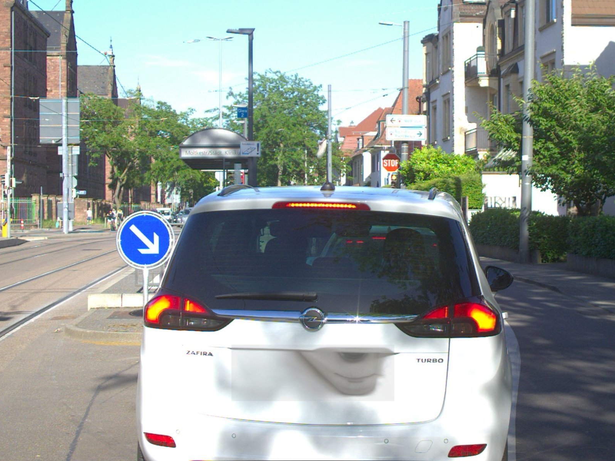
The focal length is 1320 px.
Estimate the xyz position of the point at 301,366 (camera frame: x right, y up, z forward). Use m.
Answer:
(-0.03, -0.60, 5.86)

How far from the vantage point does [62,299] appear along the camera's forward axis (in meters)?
21.5

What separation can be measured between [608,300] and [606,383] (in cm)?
1094

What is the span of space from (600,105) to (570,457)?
27.7 meters

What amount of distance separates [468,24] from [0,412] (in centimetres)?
5905

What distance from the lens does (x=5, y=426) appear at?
365 inches

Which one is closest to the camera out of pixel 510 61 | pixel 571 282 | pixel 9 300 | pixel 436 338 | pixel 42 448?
pixel 436 338

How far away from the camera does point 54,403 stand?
10225 millimetres

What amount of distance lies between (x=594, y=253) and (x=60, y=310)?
14309 mm

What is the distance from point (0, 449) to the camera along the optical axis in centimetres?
834

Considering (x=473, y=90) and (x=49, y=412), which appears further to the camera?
(x=473, y=90)

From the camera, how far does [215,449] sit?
5.83 meters

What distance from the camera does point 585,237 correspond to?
1194 inches

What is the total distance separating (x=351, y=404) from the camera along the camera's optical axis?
19.0ft

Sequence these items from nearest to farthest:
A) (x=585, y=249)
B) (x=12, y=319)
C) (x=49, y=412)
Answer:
1. (x=49, y=412)
2. (x=12, y=319)
3. (x=585, y=249)

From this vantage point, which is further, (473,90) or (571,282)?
(473,90)

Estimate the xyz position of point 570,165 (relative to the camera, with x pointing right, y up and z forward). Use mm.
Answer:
(6880, 1681, 34360)

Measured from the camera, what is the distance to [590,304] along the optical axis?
21960mm

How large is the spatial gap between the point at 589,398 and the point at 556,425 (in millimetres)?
1565

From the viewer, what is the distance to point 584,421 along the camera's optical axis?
9806mm

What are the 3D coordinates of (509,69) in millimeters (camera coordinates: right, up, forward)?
(9735, 7734, 63487)

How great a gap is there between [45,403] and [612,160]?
22077mm

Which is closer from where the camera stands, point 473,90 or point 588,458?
point 588,458
